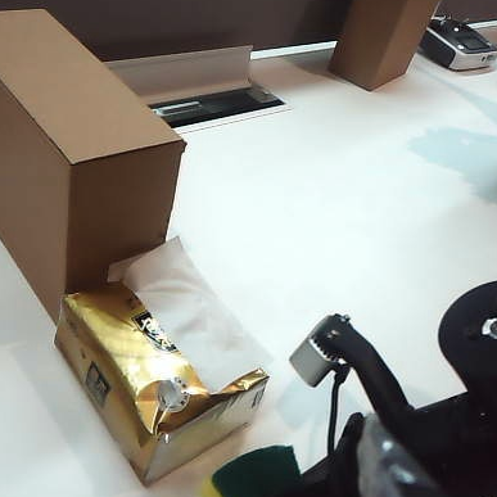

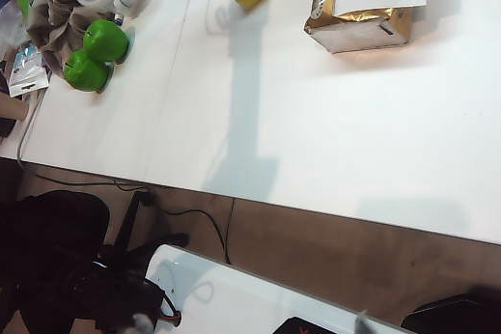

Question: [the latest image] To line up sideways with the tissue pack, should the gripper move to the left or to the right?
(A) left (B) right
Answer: B

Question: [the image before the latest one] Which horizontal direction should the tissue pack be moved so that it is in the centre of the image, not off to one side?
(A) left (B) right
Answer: B

